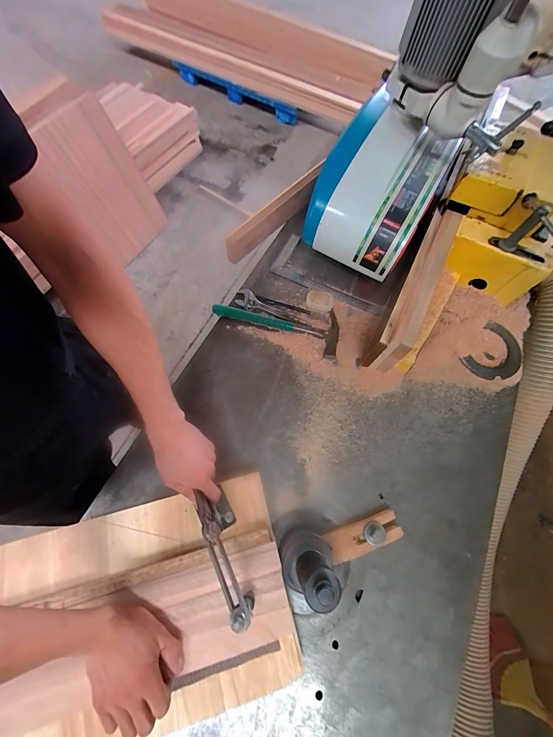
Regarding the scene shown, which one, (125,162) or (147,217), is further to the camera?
(147,217)

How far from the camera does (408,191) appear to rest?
1.993 ft

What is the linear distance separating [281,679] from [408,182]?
928mm

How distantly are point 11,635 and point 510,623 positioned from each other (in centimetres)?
177.6

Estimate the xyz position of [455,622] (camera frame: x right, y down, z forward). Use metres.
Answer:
(0.306, 0.434, 0.471)

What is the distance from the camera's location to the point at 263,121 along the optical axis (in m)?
2.200

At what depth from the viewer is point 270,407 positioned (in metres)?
0.594

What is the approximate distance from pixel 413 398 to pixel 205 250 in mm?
1720

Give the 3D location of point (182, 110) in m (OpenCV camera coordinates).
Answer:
(-0.594, -1.633, 1.805)

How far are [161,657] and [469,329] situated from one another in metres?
0.843

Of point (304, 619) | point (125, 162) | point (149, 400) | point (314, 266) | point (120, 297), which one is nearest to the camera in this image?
point (120, 297)

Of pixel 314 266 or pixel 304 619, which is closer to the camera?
pixel 304 619

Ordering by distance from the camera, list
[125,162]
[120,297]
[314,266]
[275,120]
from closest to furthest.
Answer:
[120,297], [314,266], [125,162], [275,120]

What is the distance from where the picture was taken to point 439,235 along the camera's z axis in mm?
624

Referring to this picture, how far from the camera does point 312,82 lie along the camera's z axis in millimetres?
1841

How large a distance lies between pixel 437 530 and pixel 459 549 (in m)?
0.048

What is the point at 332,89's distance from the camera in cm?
178.9

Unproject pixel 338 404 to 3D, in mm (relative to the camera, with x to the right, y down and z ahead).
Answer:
(133, 79, 605)

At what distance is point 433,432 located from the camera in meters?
0.591

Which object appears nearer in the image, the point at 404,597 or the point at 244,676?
the point at 244,676

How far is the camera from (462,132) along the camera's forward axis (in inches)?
22.08

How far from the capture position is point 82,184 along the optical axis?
1637 millimetres

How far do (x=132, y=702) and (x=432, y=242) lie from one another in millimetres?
912
